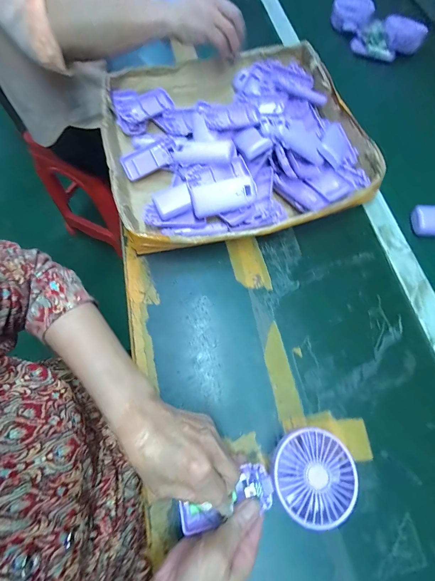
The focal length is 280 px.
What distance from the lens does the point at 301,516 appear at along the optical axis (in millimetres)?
275

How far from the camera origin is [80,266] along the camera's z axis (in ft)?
4.023

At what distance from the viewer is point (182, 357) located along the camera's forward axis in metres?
0.373

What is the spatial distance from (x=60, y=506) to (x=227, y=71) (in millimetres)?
710

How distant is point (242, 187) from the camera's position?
1.326 feet

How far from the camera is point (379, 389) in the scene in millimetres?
367

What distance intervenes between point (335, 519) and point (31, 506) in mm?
269

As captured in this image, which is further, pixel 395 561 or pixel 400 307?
pixel 400 307

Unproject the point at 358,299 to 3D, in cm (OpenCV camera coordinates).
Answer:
(20.4, 1.3, 41.0)

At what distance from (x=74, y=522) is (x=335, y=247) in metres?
0.453

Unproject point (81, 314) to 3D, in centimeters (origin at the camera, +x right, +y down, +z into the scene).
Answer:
(-13.9, 2.4, 28.7)

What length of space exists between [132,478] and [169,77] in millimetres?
679

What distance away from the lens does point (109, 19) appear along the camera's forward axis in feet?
1.403

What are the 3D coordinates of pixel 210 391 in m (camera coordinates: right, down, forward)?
(-0.009, 0.128, 0.358)

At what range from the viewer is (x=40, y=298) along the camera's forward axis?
0.926 ft

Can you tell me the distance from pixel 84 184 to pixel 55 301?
0.912 metres

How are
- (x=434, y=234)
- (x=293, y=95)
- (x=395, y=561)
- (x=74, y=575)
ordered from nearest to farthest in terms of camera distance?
1. (x=74, y=575)
2. (x=395, y=561)
3. (x=434, y=234)
4. (x=293, y=95)

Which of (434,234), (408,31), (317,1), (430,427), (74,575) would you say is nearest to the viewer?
(74,575)

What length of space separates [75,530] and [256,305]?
11.83 inches

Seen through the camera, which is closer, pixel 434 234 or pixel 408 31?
pixel 434 234

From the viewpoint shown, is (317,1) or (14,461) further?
(317,1)

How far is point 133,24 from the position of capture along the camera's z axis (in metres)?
0.448

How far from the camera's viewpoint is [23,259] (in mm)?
288
